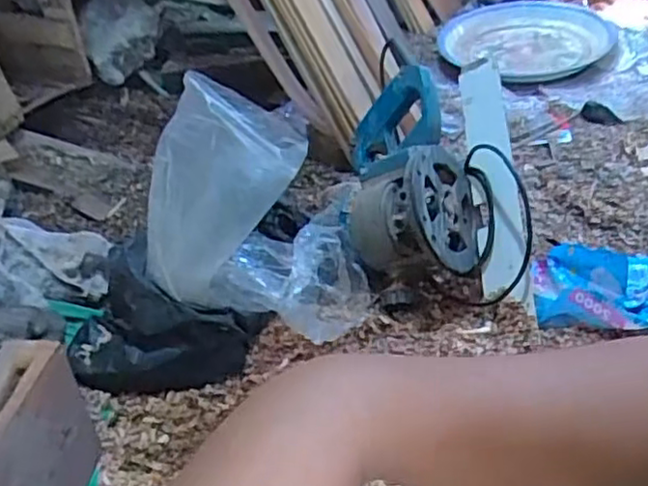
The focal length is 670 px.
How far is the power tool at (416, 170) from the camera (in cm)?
82.1
